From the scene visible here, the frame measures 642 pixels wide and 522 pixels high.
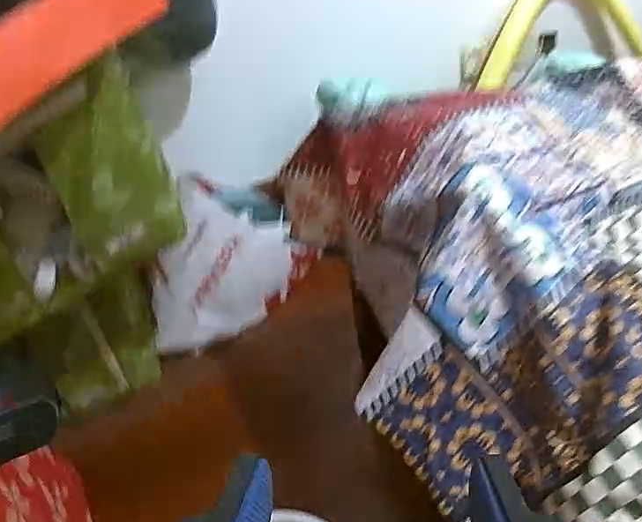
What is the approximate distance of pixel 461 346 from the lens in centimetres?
41.4

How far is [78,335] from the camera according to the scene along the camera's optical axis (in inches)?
32.85

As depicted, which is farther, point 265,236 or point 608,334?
point 265,236

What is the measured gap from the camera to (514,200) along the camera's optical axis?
1.344 ft

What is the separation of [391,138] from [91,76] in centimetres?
34.5

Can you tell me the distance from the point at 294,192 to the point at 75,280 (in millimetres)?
328

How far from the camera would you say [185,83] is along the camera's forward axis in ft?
3.547

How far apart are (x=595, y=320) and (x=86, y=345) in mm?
780

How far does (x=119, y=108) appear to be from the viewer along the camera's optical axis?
61.1 cm

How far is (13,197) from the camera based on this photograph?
0.611 metres

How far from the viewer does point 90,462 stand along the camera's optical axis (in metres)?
0.865

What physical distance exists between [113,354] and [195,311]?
6.82 inches

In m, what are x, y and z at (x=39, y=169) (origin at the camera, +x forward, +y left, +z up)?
(0.616, 0.354, 0.124)

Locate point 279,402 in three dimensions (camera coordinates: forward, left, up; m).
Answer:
(0.905, 0.072, -0.240)

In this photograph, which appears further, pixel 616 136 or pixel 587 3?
pixel 587 3

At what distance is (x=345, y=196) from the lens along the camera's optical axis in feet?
1.904

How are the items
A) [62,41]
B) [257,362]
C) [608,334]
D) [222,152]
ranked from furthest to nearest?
[222,152] > [257,362] > [62,41] > [608,334]

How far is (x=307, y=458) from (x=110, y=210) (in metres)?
0.477

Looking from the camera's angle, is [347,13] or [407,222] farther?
[347,13]

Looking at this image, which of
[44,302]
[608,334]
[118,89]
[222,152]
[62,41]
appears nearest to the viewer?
[608,334]

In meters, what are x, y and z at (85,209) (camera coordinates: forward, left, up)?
(0.644, 0.297, 0.072)

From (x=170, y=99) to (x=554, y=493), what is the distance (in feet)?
3.378

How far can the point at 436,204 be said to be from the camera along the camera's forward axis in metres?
0.449
